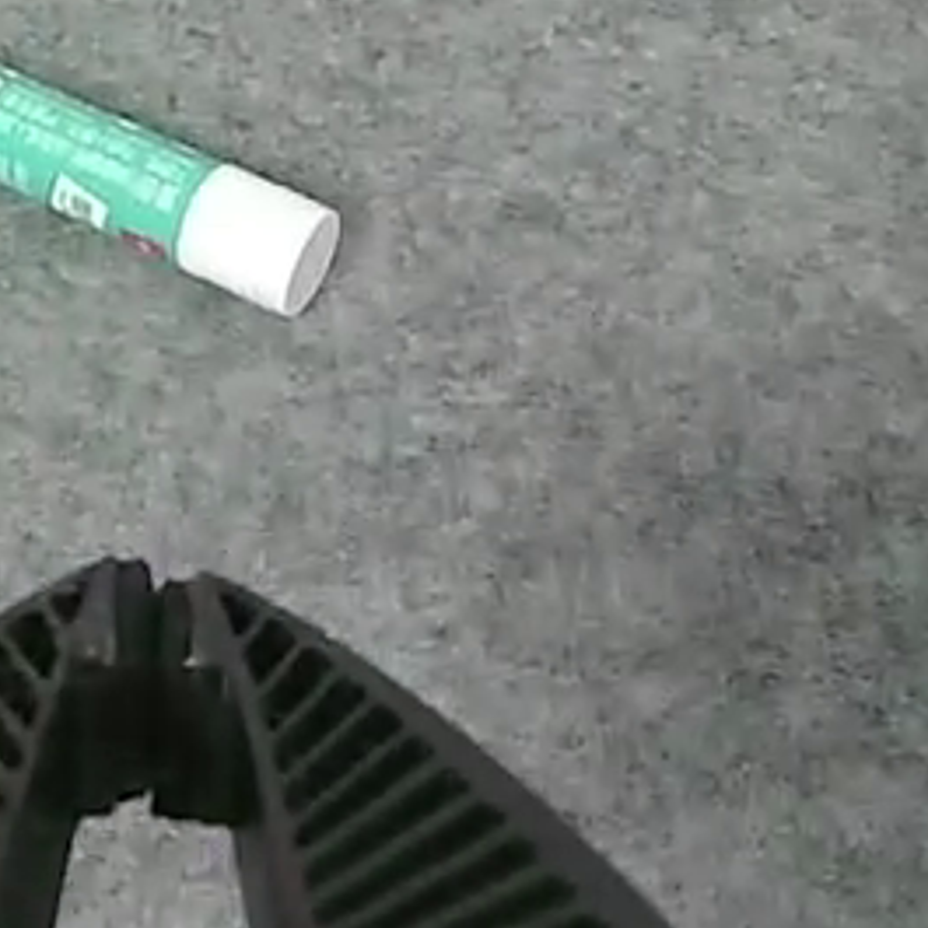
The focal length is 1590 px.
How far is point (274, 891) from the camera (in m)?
0.096
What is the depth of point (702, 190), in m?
0.275
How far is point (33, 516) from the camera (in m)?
0.272
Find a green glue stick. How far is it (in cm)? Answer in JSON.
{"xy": [120, 180], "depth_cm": 27.9}
